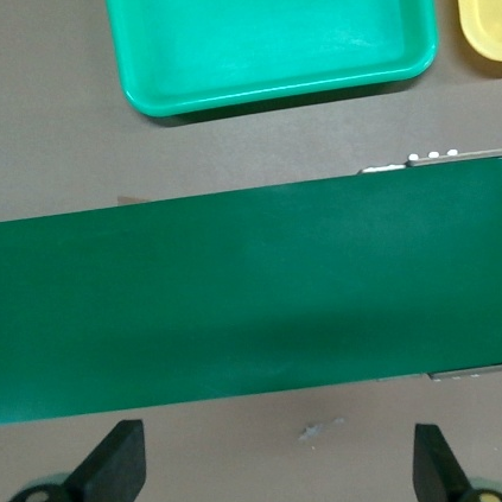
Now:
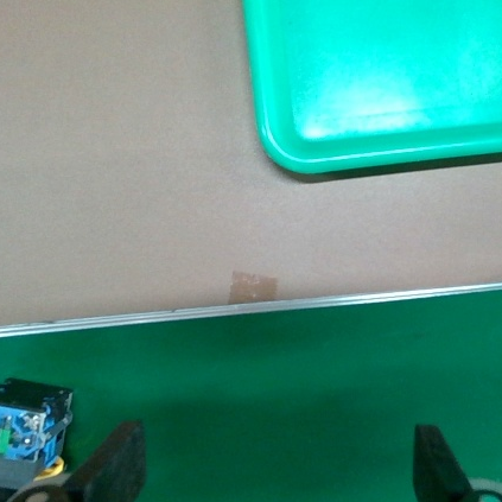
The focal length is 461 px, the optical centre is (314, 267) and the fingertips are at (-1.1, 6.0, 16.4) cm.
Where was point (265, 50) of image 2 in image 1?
[123, 28]
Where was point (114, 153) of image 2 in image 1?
[25, 111]
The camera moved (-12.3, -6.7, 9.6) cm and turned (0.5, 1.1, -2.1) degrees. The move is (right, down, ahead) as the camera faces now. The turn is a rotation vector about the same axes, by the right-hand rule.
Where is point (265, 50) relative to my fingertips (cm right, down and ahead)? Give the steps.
In image 1: (123, 28)
Lens distortion: small
Corrected for the turn = (123, 28) rotated by (-0.5, -1.1, 2.1) degrees = (122, 24)
Shift in x = 122 − 265 = -143 px
Pixels from centre = 122 − 314 = -192 px
Depth = (focal length × move right − pixels from centre × move ahead) / shift = (461 × (-12.3) − (-192) × 9.6) / (-143) = (-5670.3 − (-1843.2)) / (-143) = -3827.1 / (-143) = 26.8 cm
Right of the camera ≈ -2.9 cm
Down from the camera ≈ -12.8 cm
Offset = (right, down, depth) − fingertips = (-2.9, -12.8, 26.8) − (-1.1, 6.0, 16.4) = (-1.8, -18.8, 10.4) cm
Between the fingers? no
